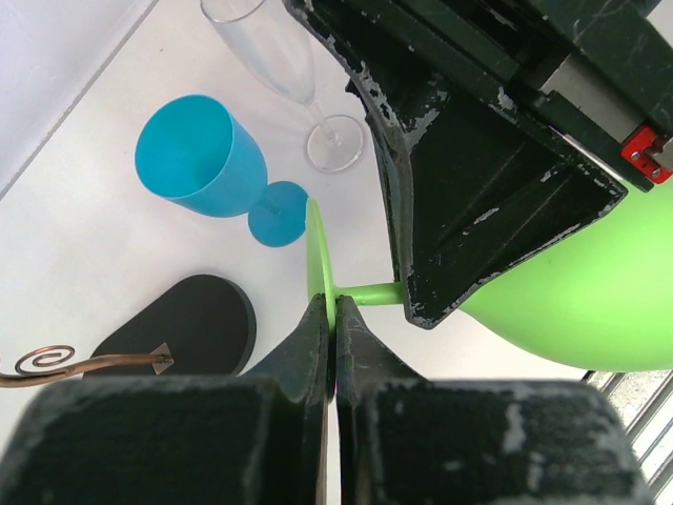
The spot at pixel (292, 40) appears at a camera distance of 28.4 cm.
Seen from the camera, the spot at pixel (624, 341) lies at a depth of 14.1 cm.
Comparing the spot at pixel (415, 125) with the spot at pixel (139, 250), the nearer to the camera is the spot at pixel (415, 125).
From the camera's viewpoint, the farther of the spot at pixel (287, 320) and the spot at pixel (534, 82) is the spot at pixel (287, 320).
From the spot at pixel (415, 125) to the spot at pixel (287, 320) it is 34.5 cm.
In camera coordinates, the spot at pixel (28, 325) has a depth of 51.7 cm.
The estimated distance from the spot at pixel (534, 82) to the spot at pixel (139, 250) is 49.9 cm.
